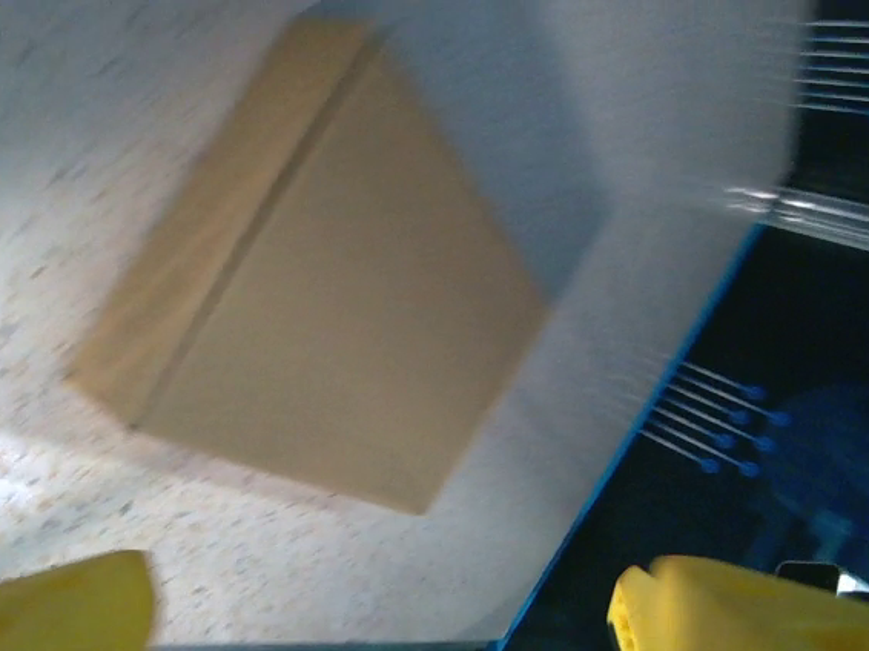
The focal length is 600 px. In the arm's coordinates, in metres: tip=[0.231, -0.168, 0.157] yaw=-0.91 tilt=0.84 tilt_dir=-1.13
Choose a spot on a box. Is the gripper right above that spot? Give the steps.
Box: at (321, 321)
Going straight down, the gripper lands at: (35, 278)
Gap right in the image ≈ 0.071 m
Gap up in the image ≈ -0.029 m
Image right, in the arm's axes = (cos(yaw), sin(yaw)) = (cos(-0.91), sin(-0.91)) = (0.614, -0.790)
Image up, in the arm's axes = (-sin(yaw), cos(yaw)) = (0.790, 0.614)
Move = gap right * image right + gap up * image up = 0.071 * (0.614, -0.790) + (-0.029) * (0.790, 0.614) = (0.021, -0.074) m
Goal = tip + move = (0.231, -0.168) + (0.021, -0.074) = (0.252, -0.242) m
Distance to move = sqrt(0.021^2 + (-0.074)^2) = 0.077 m
Lined up (within 0.02 m)? 0.077 >= 0.02, so no
